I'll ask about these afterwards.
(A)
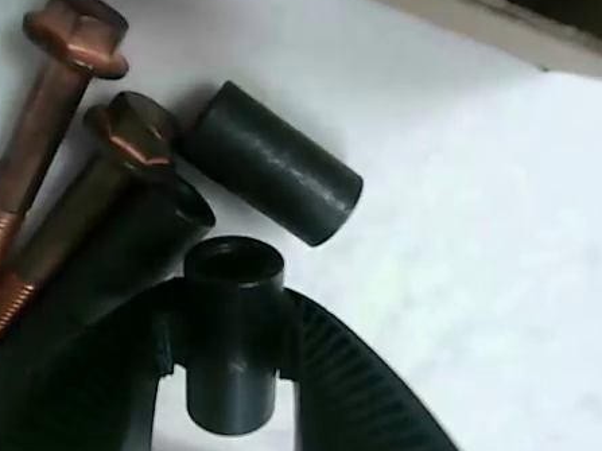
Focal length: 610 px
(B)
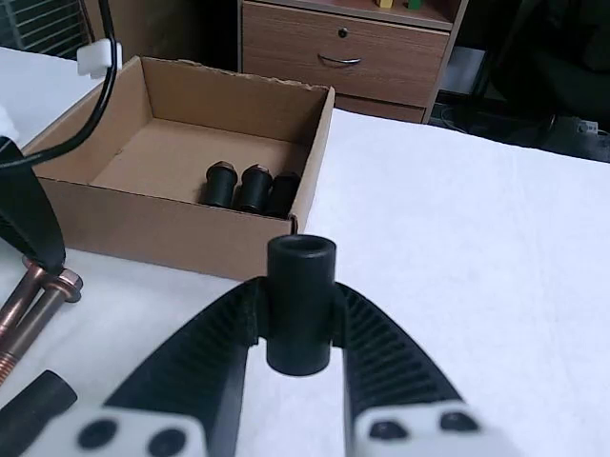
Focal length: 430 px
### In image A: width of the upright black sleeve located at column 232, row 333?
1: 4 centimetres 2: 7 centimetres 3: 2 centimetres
3

